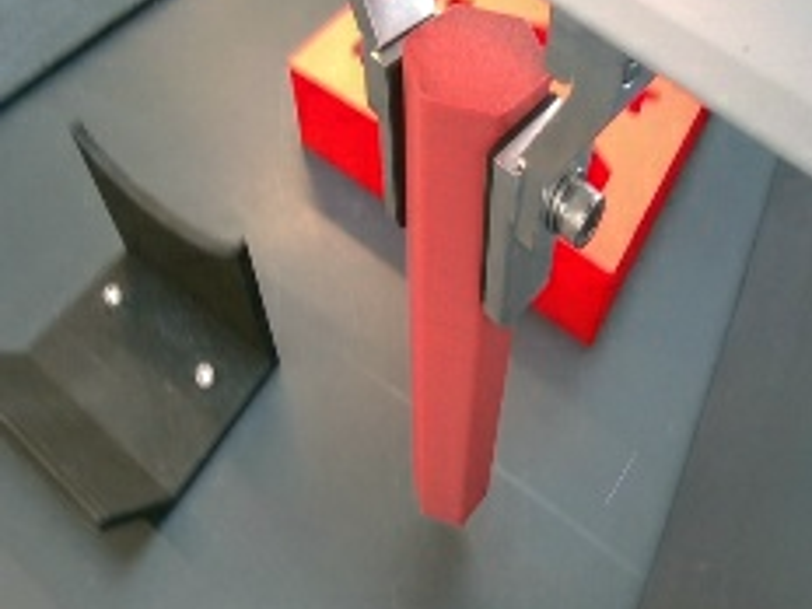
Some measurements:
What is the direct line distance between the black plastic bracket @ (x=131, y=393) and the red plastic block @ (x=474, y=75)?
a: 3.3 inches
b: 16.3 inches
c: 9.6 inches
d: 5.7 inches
c
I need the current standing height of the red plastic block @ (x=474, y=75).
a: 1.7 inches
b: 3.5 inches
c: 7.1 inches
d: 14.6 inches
c
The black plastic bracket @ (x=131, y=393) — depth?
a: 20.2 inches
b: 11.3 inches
b
